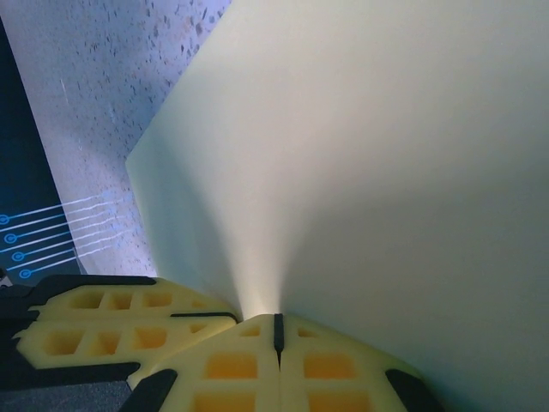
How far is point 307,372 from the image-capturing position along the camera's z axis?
0.069 meters

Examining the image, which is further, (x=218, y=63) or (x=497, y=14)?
(x=218, y=63)

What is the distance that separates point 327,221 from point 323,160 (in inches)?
0.51

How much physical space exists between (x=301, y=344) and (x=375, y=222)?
0.032 m

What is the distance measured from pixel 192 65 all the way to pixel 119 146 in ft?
0.340

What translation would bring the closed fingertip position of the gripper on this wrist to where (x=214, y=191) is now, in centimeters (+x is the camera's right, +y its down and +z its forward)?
(-2.1, -4.0, 1.5)

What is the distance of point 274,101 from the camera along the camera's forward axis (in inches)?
2.87

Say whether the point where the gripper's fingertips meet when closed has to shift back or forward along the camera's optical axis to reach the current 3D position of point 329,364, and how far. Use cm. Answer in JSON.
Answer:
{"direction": "back", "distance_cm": 2.2}

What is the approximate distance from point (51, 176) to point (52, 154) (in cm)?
13.9

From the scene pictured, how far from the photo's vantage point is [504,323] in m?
0.048

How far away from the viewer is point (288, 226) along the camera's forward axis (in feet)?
0.270

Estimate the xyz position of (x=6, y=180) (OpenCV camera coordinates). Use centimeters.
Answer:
(-44.8, -4.8, 55.2)

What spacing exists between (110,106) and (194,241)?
9.3 centimetres

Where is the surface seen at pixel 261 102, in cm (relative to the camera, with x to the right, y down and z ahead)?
(-0.3, -2.4, 7.7)

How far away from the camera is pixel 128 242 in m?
0.233

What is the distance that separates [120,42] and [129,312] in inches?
4.17

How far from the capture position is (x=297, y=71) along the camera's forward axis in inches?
2.58

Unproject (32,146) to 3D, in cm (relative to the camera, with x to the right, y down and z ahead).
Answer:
(-40.4, -10.5, 55.0)

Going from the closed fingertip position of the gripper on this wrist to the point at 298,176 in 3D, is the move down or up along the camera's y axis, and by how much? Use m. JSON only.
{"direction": "up", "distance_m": 0.042}

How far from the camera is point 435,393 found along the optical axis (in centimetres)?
6.2

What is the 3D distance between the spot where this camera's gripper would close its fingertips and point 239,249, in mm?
28

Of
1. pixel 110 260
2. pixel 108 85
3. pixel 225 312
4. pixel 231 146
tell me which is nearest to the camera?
pixel 231 146

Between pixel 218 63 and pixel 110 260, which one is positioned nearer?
pixel 218 63

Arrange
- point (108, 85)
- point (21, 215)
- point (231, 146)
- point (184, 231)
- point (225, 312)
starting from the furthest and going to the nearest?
point (21, 215), point (108, 85), point (184, 231), point (225, 312), point (231, 146)

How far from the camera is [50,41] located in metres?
0.248

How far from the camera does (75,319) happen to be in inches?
4.12

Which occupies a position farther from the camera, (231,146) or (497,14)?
(231,146)
